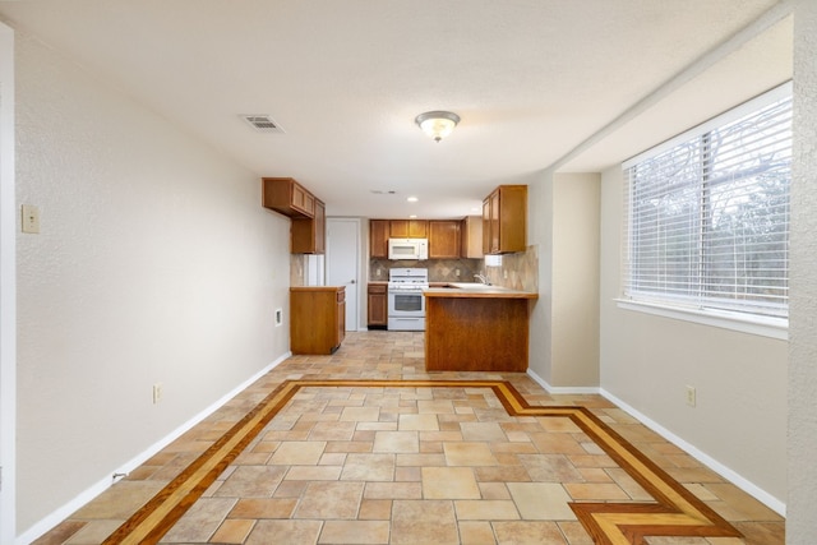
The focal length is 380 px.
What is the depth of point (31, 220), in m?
1.589
